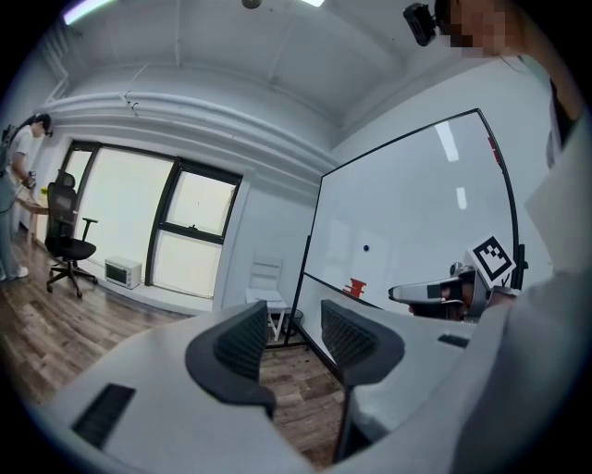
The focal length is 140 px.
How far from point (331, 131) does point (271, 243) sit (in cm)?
198.0

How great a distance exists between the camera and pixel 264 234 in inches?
65.31

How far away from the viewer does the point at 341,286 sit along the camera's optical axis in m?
0.78

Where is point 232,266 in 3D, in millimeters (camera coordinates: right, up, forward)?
(-711, -365, 1511)

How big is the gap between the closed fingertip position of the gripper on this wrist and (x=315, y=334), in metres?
1.55

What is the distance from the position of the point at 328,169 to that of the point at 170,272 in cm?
241.3

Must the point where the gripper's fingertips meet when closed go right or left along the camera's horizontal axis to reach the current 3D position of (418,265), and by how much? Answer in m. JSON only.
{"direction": "right", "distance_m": 0.487}

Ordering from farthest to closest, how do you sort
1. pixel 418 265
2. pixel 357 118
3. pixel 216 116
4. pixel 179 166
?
pixel 357 118
pixel 179 166
pixel 216 116
pixel 418 265

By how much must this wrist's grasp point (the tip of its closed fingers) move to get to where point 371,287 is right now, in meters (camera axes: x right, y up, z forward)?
(0.368, -0.207, 0.503)

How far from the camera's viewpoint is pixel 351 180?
917 mm

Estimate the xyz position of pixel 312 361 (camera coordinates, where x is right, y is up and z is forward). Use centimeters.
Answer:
(16.7, -121.3, 106.0)

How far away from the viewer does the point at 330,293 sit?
1.27m

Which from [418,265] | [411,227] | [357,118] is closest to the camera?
[418,265]

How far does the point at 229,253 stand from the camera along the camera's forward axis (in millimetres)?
1476

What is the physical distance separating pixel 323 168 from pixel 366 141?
599 mm

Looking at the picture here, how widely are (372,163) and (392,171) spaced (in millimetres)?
184

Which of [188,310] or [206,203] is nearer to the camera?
[188,310]

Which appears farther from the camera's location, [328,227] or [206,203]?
[206,203]

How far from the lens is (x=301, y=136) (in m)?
1.69

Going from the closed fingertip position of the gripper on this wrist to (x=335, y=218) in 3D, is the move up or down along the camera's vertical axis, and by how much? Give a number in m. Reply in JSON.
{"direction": "up", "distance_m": 0.165}

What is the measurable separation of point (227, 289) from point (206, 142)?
178.0cm

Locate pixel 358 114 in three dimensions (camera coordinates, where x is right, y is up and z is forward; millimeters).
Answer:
(960, 1810, 1616)

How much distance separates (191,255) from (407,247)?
2097mm

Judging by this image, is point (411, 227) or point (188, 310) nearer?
point (411, 227)

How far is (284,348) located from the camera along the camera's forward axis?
3.919 feet

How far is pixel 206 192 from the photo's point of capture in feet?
5.34

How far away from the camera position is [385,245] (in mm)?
604
